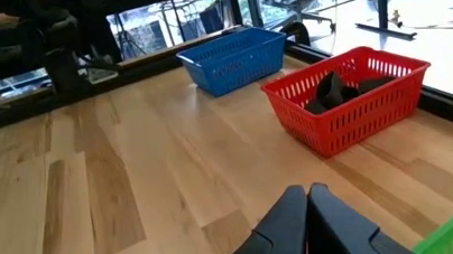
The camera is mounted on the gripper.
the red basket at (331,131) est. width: 6.5 in
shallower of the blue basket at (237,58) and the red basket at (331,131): The red basket
